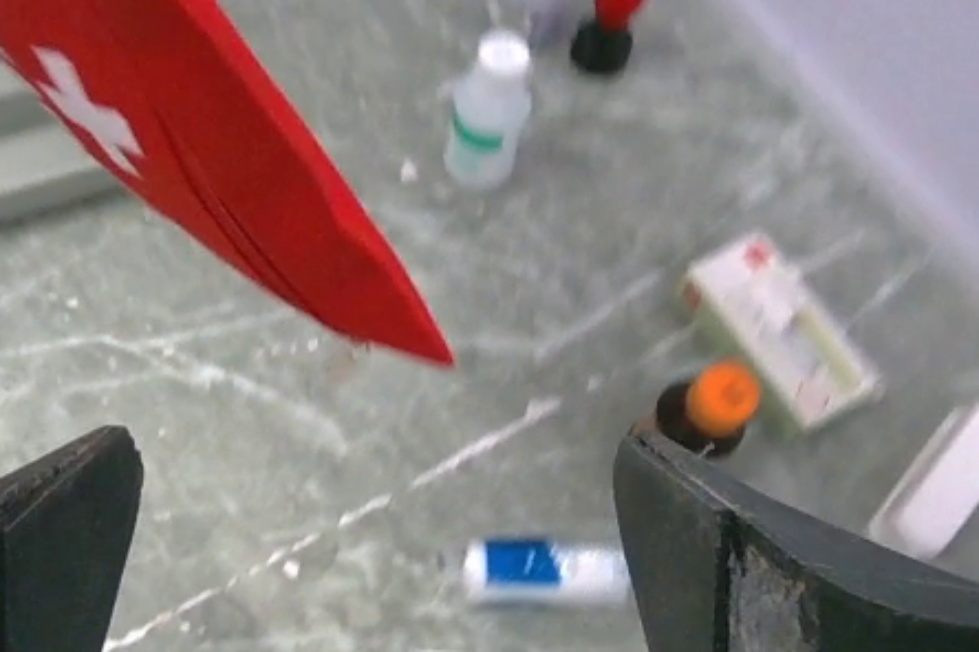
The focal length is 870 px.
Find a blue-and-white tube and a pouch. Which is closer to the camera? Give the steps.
Blue-and-white tube: pixel (552, 571), depth ≈ 42.7 cm
Pouch: pixel (128, 84), depth ≈ 18.6 cm
Comparison: 18.6 < 42.7
Closer to the camera: pouch
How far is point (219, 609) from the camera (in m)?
0.443
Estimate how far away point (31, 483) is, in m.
0.110
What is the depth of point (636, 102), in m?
0.594
